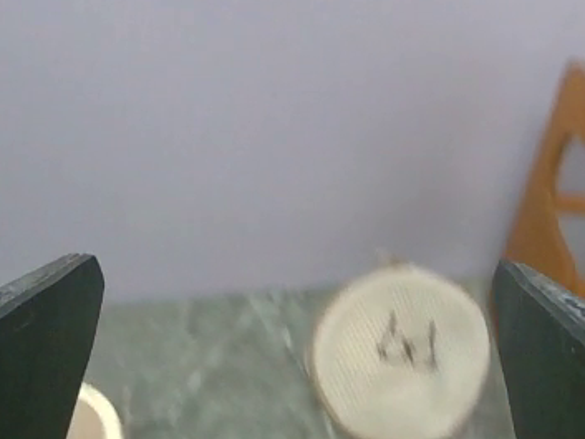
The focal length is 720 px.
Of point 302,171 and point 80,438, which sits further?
point 302,171

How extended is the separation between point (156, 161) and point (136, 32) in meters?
0.13

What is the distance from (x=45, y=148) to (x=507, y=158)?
0.48 metres

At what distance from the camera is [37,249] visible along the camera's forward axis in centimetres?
74.5

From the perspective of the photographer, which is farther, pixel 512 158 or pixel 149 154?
pixel 512 158

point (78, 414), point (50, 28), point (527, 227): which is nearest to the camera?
point (78, 414)

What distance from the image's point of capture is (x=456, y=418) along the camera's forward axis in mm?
623

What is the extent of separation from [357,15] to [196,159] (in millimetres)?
210

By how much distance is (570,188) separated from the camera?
80.4cm

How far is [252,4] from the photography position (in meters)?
0.62

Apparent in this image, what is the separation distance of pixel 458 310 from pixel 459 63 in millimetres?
243

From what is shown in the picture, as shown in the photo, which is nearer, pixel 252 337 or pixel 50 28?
pixel 50 28

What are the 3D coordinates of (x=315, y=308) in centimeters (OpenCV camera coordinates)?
(2.7, 9.8, 79.9)

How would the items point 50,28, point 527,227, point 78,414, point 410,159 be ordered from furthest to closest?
point 410,159 > point 527,227 > point 50,28 > point 78,414

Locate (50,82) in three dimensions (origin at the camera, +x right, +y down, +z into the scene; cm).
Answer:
(-21.4, -12.3, 63.9)

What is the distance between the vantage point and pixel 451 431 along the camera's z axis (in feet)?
2.04

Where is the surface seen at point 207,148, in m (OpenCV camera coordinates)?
(-0.082, -0.071, 0.707)

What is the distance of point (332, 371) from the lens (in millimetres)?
612

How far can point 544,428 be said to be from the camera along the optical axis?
4.48 inches

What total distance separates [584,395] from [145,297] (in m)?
0.74

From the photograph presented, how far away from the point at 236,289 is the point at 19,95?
31.6 centimetres

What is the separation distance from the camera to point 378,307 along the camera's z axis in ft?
2.05

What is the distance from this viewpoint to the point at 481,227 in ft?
2.71
